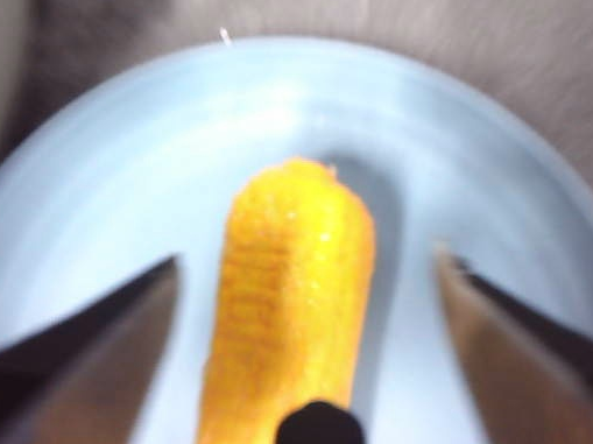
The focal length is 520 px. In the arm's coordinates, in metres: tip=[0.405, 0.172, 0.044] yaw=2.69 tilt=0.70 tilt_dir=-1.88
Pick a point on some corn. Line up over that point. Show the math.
Corn: pixel (291, 318)
Going straight down, the gripper lands at: (310, 266)
Gap right in the image ~ -0.004 m
Gap up in the image ~ -0.013 m
Image right, in the arm's axes = (cos(yaw), sin(yaw)) = (cos(2.69), sin(2.69)) = (-0.900, 0.436)
Image up, in the arm's axes = (-sin(yaw), cos(yaw)) = (-0.436, -0.900)
Move = gap right * image right + gap up * image up = -0.004 * (-0.900, 0.436) + (-0.013) * (-0.436, -0.900) = (0.009, 0.010) m
Goal = tip + move = (0.405, 0.172) + (0.009, 0.010) = (0.414, 0.182) m
Distance to move = sqrt(0.009**2 + 0.010**2) = 0.013 m
Lined up before the move (within 0.02 m)? 0.013 < 0.02, so yes
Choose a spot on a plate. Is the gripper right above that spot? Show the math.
Plate: pixel (79, 191)
Going straight down, the gripper lands at: (310, 266)
Gap right in the image ~ -0.076 m
Gap up in the image ~ 0.026 m
Image right, in the arm's axes = (cos(yaw), sin(yaw)) = (cos(2.69), sin(2.69)) = (-0.900, 0.436)
Image up, in the arm's axes = (-sin(yaw), cos(yaw)) = (-0.436, -0.900)
Move = gap right * image right + gap up * image up = -0.076 * (-0.900, 0.436) + 0.026 * (-0.436, -0.900) = (0.057, -0.057) m
Goal = tip + move = (0.405, 0.172) + (0.057, -0.057) = (0.462, 0.115) m
Distance to move = sqrt(0.057**2 + (-0.057)**2) = 0.081 m
Lined up (within 0.02 m)? 0.081 >= 0.02, so no
